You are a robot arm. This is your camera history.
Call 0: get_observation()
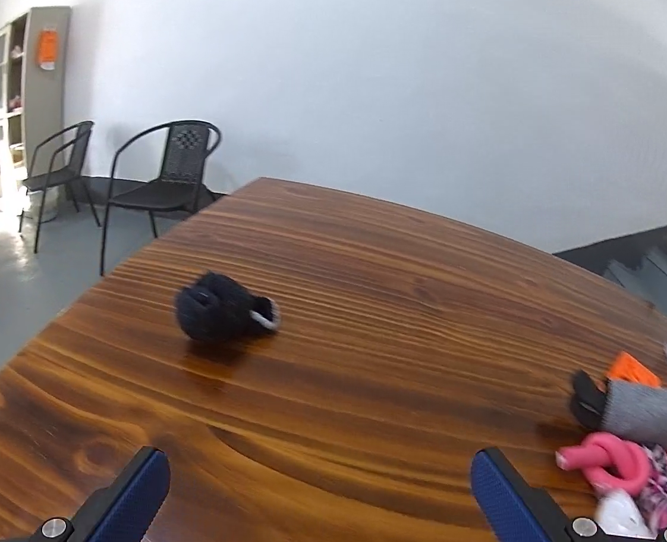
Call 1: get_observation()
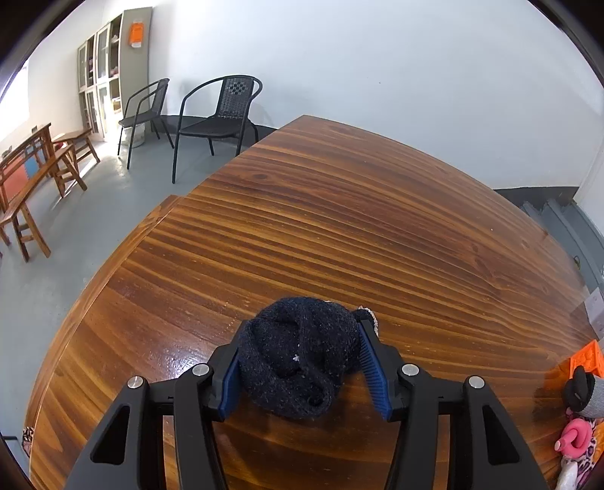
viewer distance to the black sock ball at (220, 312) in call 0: 249 mm
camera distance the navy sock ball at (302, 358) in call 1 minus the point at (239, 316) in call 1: -47 mm
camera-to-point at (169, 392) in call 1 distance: 63 mm
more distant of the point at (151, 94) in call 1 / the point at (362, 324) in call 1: the point at (151, 94) in call 1
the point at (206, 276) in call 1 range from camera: 145 mm
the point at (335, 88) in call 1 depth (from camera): 1272 mm
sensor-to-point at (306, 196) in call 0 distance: 639 mm
